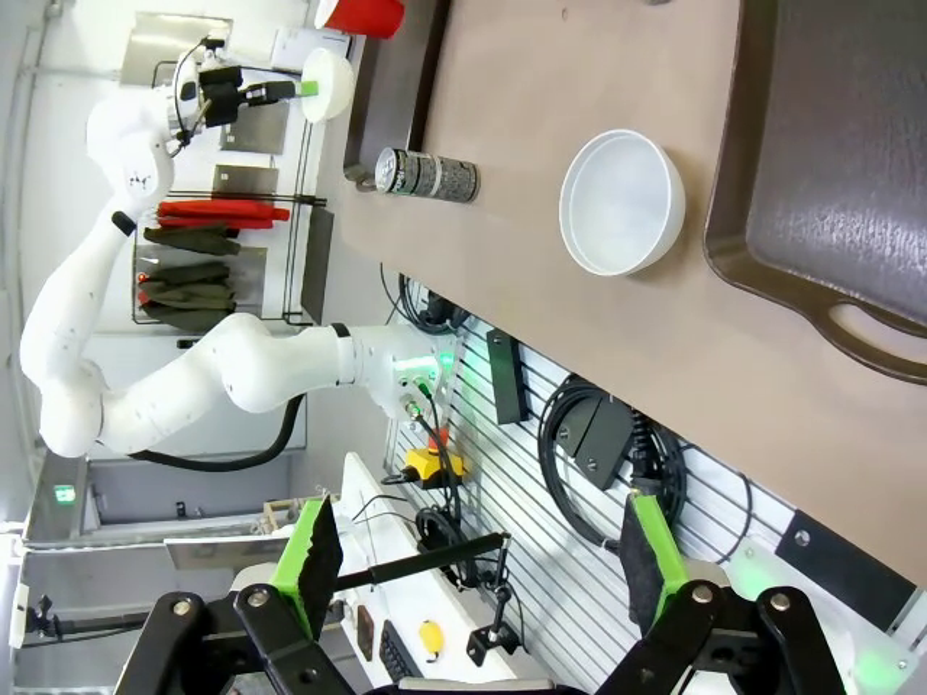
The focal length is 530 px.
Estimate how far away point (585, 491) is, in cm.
67.2
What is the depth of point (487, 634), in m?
0.78
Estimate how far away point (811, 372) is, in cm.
29.2
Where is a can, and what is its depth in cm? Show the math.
Location: (420, 174)
Edges: (375, 169), (479, 181)
Apparent size = √((479 − 375)² + (181 − 169)²) = 105 px
True size ≈ 12.4 cm
Distance = focal length × true size ÷ apparent size = 530 × 12.4 ÷ 105 = 62.6 cm
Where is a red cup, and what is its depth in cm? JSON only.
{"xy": [371, 18], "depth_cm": 75.3}
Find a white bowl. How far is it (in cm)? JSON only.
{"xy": [623, 196], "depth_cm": 42.0}
